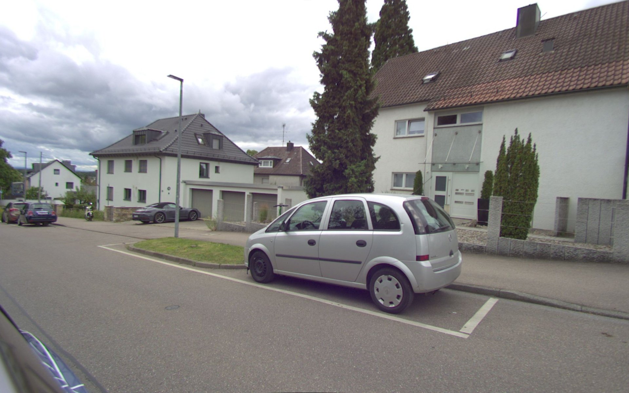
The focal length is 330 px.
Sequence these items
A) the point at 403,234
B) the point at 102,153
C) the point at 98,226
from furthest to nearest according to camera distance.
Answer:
1. the point at 102,153
2. the point at 98,226
3. the point at 403,234

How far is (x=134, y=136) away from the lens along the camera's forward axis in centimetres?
3375

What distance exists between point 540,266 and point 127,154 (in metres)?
34.2

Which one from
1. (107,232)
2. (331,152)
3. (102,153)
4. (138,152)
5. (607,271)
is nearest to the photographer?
(607,271)

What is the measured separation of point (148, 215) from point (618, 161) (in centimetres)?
2260

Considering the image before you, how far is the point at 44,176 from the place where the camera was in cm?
6319

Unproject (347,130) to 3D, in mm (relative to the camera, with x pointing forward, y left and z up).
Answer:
(12646, -1476, 2459)

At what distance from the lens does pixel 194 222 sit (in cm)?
2286

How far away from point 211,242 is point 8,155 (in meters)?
83.5

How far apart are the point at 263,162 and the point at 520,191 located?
39.7 meters

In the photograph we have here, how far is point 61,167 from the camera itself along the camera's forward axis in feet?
213

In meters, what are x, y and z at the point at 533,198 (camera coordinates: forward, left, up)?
(8.93, -6.12, -0.09)

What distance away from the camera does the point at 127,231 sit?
60.4 ft

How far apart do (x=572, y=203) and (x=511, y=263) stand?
6903mm

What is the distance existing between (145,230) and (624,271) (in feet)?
67.3

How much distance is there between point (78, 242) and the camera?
1349cm

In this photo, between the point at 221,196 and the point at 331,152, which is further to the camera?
the point at 221,196

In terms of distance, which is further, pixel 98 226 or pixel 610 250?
pixel 98 226

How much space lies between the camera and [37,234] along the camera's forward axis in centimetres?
1779

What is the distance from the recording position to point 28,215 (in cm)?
2026

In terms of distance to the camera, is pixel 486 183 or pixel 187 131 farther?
pixel 187 131

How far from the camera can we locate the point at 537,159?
9.00 meters

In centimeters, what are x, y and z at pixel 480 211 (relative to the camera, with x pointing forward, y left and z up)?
(1411, -736, -67)
